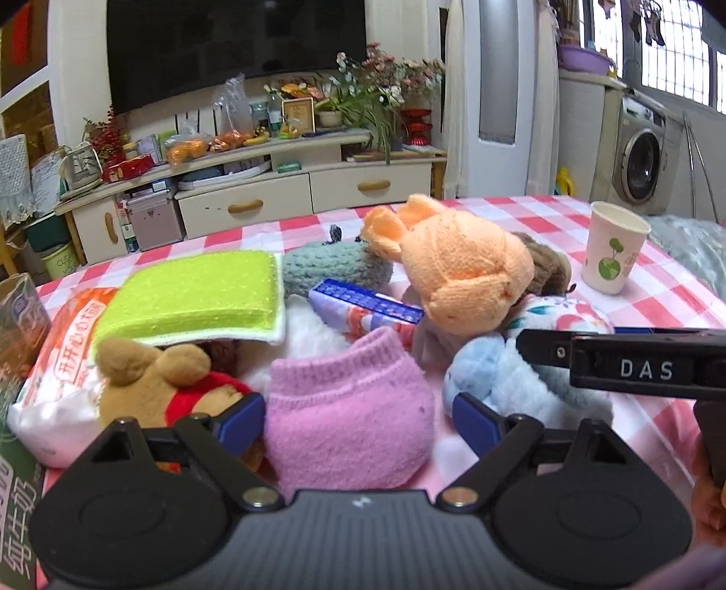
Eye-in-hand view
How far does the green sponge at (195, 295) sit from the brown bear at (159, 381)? approximately 5.2 cm
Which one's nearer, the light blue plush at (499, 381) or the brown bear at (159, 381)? the brown bear
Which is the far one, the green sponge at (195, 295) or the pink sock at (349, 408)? the green sponge
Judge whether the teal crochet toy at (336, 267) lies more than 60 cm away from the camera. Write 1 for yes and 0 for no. 0
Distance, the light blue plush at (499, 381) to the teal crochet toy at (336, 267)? approximately 13.2 cm
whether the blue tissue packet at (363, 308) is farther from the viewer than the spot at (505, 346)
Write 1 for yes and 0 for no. 1
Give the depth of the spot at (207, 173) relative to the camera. approximately 114.7 cm
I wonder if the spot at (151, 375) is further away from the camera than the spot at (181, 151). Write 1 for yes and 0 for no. 0
